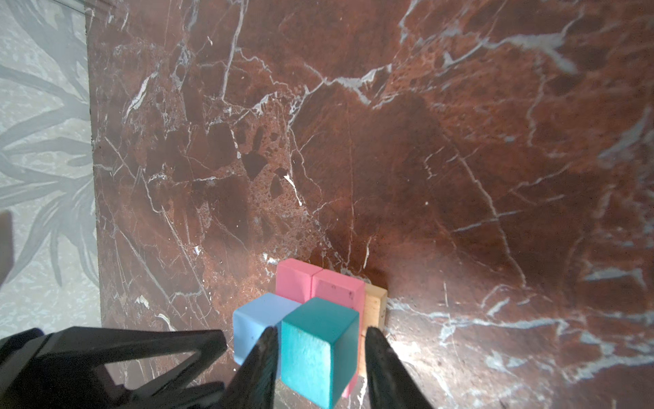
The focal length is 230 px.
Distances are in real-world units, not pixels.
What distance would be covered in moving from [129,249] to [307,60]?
39.6 cm

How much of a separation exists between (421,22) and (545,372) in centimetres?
17.1

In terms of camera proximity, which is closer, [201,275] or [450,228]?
[450,228]

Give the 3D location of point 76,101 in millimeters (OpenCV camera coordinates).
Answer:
(-505, -206, 480)

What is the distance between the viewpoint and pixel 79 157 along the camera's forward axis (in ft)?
1.61

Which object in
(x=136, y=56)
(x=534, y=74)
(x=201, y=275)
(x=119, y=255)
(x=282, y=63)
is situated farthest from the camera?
(x=119, y=255)

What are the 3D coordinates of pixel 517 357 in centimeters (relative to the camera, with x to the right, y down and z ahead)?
(9.6, 6.8, 11.0)

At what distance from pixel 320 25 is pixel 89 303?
72.9 cm

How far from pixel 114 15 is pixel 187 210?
1.061 ft

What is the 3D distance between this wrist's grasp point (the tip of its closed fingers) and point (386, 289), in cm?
6.5

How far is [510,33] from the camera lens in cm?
10.4

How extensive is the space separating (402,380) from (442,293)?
0.07 metres

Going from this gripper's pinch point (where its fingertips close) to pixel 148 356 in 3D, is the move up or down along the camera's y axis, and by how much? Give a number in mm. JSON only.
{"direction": "down", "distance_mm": 26}

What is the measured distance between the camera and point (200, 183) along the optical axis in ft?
0.82

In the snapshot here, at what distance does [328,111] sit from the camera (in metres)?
0.16

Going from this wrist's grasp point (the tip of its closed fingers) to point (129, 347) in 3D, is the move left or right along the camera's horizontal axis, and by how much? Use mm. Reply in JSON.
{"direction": "left", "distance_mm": 97}

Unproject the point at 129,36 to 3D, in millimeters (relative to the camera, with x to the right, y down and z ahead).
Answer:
(-264, -222, 322)

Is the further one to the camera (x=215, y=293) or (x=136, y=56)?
(x=136, y=56)

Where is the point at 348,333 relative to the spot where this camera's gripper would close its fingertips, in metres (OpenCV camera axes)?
(0.015, 0.006, 0.015)

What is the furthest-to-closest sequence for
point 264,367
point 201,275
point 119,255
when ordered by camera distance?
point 119,255, point 201,275, point 264,367

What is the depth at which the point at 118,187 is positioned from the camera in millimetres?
381

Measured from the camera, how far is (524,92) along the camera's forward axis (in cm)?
10.3

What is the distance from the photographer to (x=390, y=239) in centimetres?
14.0

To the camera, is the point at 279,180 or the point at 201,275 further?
the point at 201,275

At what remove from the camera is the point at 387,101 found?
0.446 ft

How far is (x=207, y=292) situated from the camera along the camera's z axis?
0.835 feet

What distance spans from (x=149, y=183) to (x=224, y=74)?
197 millimetres
